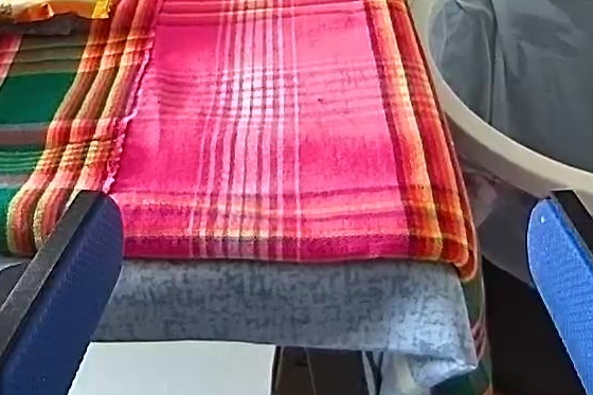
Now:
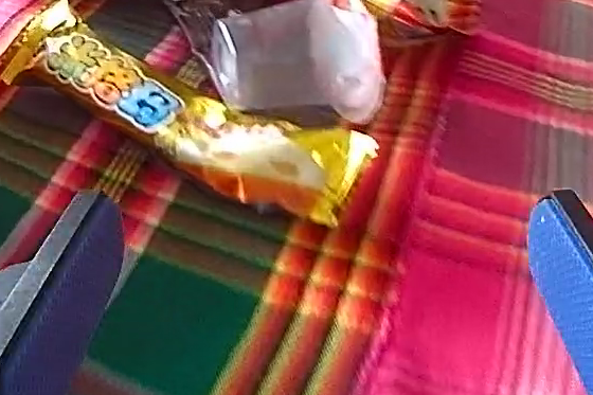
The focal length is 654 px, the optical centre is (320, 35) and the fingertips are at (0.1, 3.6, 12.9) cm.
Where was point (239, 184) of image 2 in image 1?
[48, 8]
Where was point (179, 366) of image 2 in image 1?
[35, 110]
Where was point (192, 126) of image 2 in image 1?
out of view
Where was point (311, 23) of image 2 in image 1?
out of view
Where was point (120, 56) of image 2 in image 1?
out of view
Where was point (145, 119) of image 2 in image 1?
out of view
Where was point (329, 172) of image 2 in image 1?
out of view
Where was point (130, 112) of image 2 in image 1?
out of view
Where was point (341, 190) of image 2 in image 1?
out of view
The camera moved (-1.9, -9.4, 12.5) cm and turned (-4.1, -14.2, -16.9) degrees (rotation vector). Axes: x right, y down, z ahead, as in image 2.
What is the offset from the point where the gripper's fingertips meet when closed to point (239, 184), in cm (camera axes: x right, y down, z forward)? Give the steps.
In image 1: (48, 8)
Lens distortion: noticeable, but triangulation still works here
Corrected for the turn = (48, 8) rotated by (4.1, 14.2, 16.9) degrees = (245, -86)
Parallax in y = -86 - 184 = -270 px
Pixels from centre = -86 - 35 = -121 px
Depth = (focal length * move down - pixels from centre * move ahead) / parallax = (654 * (-9.4) - (-121) * 12.5) / (-270) = (-6147.6 - (-1512.5)) / (-270) = -4635.1 / (-270) = 17.2 cm
Right of the camera = (x - centre x) * depth / focal length = (239 - 320) * 17.2 / 654 = -2.1 cm
Down from the camera = (y - centre y) * depth / focal length = (184 - 35) * 17.2 / 654 = 3.9 cm
From the fingertips = (right, down, depth) - fingertips = (-2.1, 3.9, 17.2) - (0.1, 3.6, 12.9) = (-2.2, 0.3, 4.3) cm
Is that point where the fingertips would close? no
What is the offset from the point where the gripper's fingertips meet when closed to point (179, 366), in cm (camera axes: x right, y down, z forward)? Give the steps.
In image 1: (35, 110)
Lens distortion: too large to triangulate
Estimated depth ~ 14.1 cm
Right of the camera ~ -3.4 cm
Down from the camera ~ 8.0 cm
From the fingertips = (right, down, depth) - fingertips = (-3.4, 8.0, 14.1) - (0.1, 3.6, 12.9) = (-3.5, 4.4, 1.2) cm
Is that point where the fingertips would close? no
